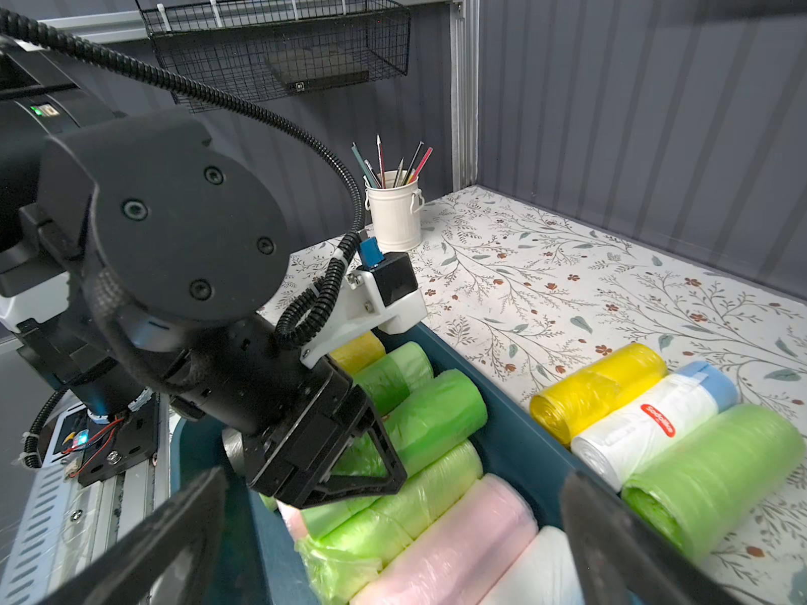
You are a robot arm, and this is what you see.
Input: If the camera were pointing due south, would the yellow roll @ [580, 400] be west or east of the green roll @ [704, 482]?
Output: east
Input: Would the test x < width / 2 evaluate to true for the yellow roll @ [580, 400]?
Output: no
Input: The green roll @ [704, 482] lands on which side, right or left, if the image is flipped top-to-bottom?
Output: right
